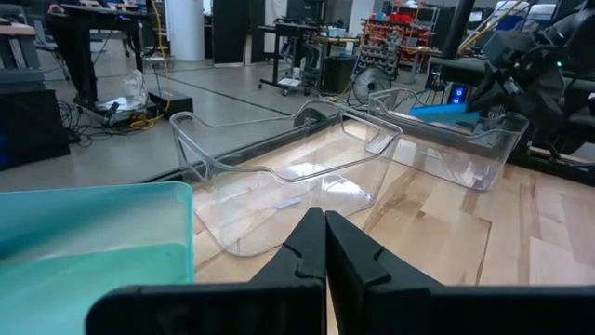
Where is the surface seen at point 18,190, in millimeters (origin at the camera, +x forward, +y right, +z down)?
(1613, -1527, 115)

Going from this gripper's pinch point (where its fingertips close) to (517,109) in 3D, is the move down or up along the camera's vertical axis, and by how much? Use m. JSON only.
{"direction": "up", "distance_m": 0.108}

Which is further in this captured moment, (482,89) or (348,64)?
(348,64)

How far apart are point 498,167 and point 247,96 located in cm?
295.9

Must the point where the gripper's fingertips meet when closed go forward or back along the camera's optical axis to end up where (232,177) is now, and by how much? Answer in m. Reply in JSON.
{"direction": "forward", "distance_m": 0.194}

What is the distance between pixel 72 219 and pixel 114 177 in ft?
5.808

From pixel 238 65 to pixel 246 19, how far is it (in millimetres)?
634

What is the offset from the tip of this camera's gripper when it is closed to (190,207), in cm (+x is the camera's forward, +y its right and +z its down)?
(19.1, -12.0, 2.0)

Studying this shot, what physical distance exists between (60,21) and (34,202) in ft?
9.639

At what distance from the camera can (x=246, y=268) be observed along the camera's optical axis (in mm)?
303

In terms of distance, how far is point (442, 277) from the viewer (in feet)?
1.031

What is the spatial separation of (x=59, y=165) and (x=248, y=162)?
197.4 cm

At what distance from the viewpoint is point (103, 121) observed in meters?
2.452

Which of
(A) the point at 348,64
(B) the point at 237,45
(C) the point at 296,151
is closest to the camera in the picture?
(C) the point at 296,151

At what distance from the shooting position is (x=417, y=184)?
0.498 metres

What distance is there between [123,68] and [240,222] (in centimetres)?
383.3

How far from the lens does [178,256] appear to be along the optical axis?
306 mm

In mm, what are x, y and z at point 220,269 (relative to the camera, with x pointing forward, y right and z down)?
(299, -79, 100)

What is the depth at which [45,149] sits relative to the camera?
190.8cm

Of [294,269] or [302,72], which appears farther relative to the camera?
[302,72]

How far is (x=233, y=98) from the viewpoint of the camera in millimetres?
3211

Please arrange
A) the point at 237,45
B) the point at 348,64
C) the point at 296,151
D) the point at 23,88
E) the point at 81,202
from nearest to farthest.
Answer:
the point at 81,202 < the point at 296,151 < the point at 23,88 < the point at 348,64 < the point at 237,45

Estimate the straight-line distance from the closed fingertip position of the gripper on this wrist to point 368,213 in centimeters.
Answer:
31.3

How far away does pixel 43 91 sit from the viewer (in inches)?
71.30

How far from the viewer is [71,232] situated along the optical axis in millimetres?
291

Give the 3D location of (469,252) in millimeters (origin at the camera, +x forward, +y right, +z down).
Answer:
(356, 201, 99)

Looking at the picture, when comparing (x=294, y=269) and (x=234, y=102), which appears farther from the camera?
(x=234, y=102)
